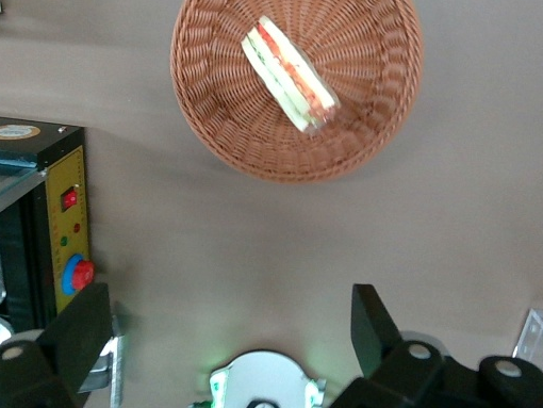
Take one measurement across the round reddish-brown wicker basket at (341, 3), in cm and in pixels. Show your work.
Physical size ~ 28.8 cm
Edges: (171, 55), (421, 55)
Size in the image = 421 - 171 = 250 px
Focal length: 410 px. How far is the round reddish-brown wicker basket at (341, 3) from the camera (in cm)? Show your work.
Distance = focal length * physical size / size in the image = 410 * 28.8 / 250 = 47.2 cm
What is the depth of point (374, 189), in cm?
58.8
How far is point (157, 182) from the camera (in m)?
0.609
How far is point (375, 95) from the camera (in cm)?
52.4
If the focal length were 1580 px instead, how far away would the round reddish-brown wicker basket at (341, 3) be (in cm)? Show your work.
Distance = focal length * physical size / size in the image = 1580 * 28.8 / 250 = 182.0 cm
